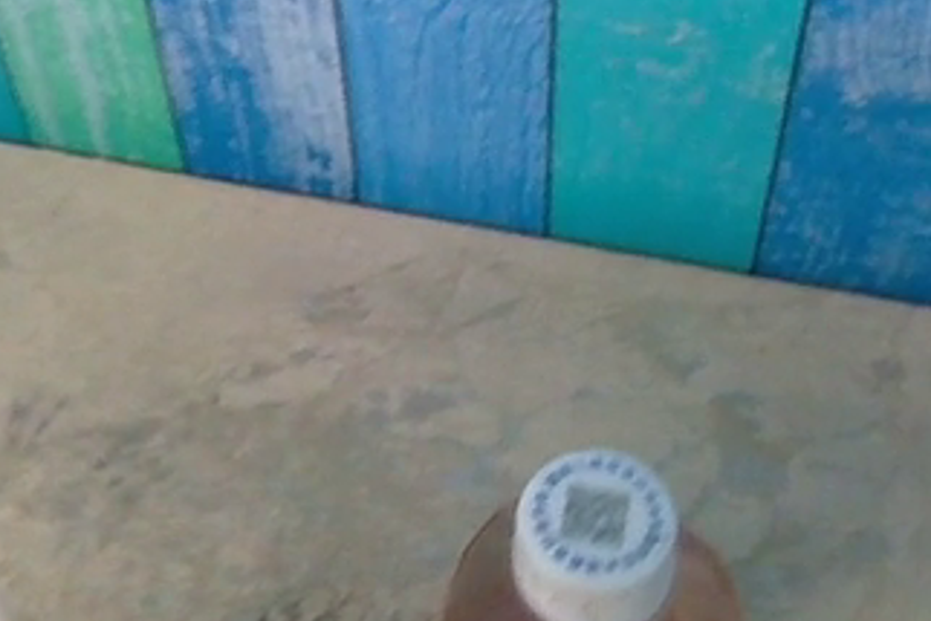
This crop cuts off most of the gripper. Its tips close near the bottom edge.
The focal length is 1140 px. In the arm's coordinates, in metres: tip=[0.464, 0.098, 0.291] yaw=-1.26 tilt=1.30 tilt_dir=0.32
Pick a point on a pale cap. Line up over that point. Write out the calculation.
Pale cap: at (599, 535)
Going straight down, the gripper lands: below the image
Gap right in the image ≈ 0.027 m
Gap up in the image ≈ 0.063 m
Image right, in the arm's axes = (cos(yaw), sin(yaw)) = (cos(-1.26), sin(-1.26)) = (0.306, -0.952)
Image up, in the arm's axes = (-sin(yaw), cos(yaw)) = (0.952, 0.306)
Move = gap right × image right + gap up × image up = 0.027 × (0.306, -0.952) + 0.063 × (0.952, 0.306) = (0.068, -0.006) m
New position = tip + move = (0.464, 0.098) + (0.068, -0.006) = (0.532, 0.092) m
Length of the move = √(0.068² + (-0.006)²) = 0.068 m
Lined up before the move (within 0.02 m)? 0.068 ≥ 0.02, so no
